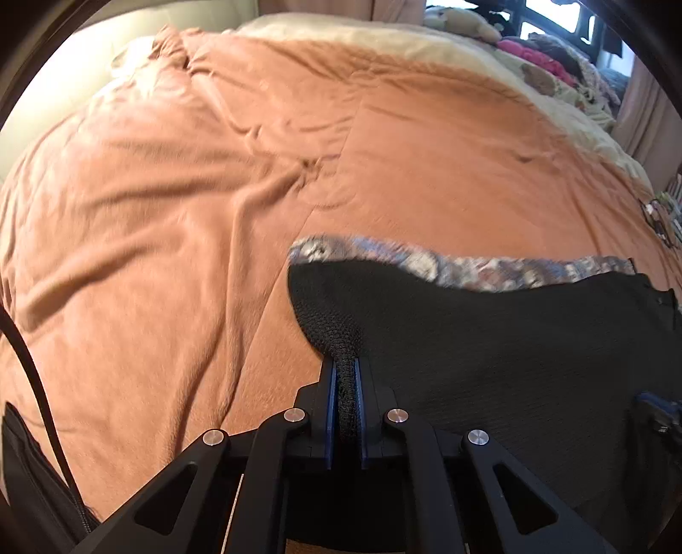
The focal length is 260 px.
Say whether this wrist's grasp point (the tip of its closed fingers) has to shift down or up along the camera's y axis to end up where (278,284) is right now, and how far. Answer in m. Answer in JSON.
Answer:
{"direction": "up", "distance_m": 0.041}

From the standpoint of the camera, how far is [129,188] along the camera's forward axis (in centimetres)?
15.1

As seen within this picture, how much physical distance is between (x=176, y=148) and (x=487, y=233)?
0.28m

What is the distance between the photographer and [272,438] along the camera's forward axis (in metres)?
0.06

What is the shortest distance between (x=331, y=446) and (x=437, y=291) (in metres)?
0.10

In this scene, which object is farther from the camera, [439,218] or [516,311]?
[439,218]

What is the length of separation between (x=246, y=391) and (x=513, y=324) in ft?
0.53

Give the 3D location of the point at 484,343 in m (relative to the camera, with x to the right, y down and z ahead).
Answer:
(0.078, 0.027, 0.127)

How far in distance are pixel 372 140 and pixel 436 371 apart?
10.43 inches

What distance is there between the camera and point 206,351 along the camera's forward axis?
134mm

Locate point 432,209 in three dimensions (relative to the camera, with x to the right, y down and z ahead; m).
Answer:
(0.076, -0.071, 0.203)

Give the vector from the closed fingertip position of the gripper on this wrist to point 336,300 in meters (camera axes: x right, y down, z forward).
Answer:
(-0.003, -0.032, 0.005)

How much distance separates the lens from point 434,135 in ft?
0.95

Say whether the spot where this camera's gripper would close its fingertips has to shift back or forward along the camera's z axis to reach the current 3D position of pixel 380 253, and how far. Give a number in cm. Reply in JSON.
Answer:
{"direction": "forward", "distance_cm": 2.4}

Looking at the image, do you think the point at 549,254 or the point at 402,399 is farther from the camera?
the point at 549,254

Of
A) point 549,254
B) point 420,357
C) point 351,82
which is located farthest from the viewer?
point 351,82

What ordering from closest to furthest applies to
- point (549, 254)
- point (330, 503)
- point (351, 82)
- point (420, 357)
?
point (330, 503) < point (420, 357) < point (549, 254) < point (351, 82)

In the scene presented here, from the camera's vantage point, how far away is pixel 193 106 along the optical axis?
8.01 inches

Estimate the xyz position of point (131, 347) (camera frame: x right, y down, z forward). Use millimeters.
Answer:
(-137, 35, 127)

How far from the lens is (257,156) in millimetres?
224

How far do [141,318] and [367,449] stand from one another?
162 mm

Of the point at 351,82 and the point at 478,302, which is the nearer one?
the point at 478,302

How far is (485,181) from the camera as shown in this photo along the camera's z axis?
23.8 cm

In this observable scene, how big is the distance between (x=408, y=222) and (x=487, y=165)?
0.18m

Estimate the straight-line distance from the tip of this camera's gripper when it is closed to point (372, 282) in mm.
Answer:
45

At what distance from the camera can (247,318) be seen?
14.8 cm

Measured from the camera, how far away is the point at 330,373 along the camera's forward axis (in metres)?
0.10
